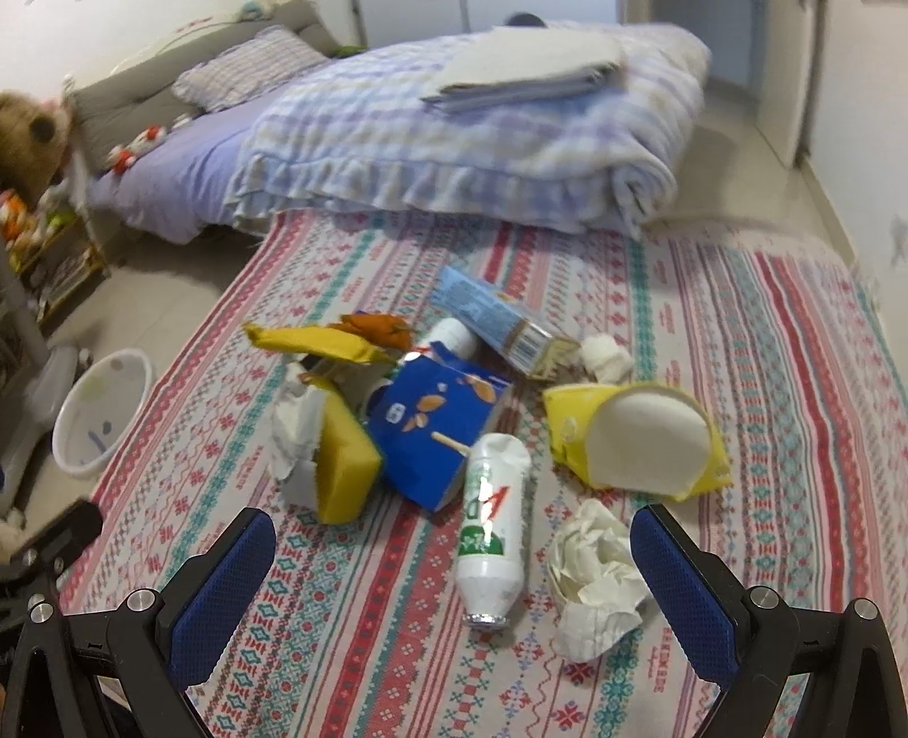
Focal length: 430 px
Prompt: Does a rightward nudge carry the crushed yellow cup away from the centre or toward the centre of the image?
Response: away from the centre

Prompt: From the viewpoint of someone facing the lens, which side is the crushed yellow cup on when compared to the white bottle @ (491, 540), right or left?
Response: left

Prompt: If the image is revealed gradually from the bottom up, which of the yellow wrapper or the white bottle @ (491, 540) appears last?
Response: the yellow wrapper

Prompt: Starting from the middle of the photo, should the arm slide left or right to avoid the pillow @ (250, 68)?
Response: right

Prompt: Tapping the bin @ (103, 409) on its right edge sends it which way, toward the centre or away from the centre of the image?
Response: away from the centre

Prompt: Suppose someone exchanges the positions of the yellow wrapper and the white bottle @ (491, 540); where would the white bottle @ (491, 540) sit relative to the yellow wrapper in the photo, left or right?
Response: left

